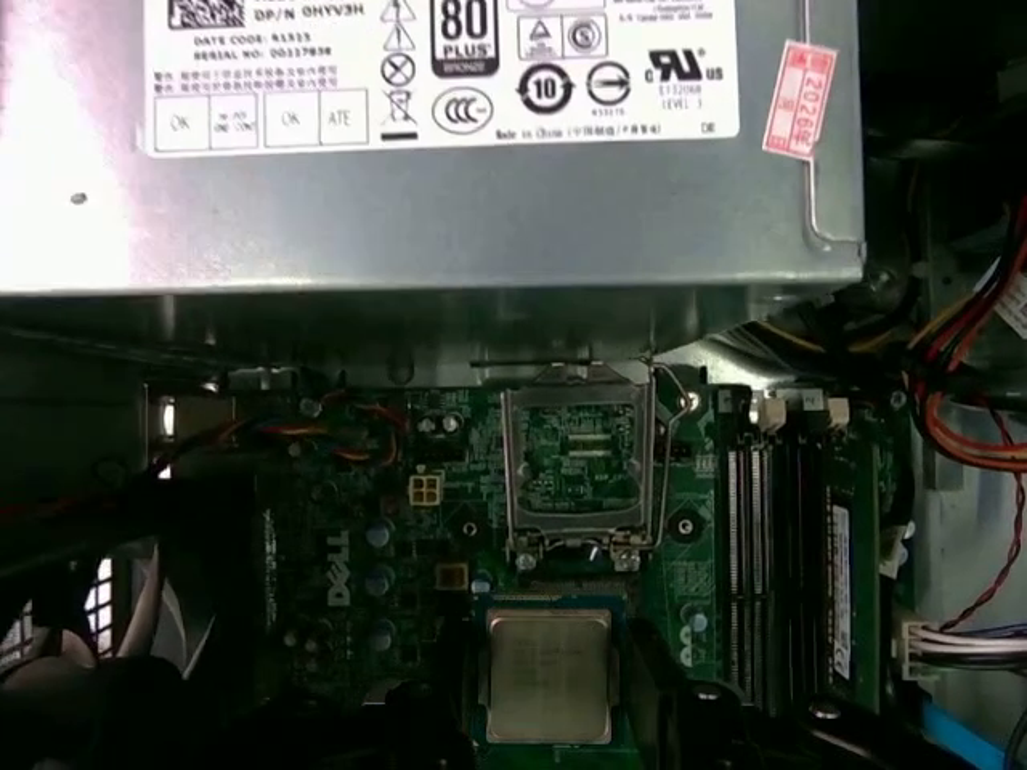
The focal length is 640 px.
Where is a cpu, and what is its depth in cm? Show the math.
Pixel: (549, 676)
Opposite edges: (488, 676), (615, 676)
Size in pixels = 615 - 488 = 127 px
Real size ≈ 3.0 cm
Distance from the camera = focal length * real size / size in pixels = 640 * 3.0 / 127 = 15.1 cm
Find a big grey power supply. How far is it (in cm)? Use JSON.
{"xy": [435, 178], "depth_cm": 8.2}
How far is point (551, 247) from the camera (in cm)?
8.2
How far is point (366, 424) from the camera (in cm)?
22.4
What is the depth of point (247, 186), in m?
0.082
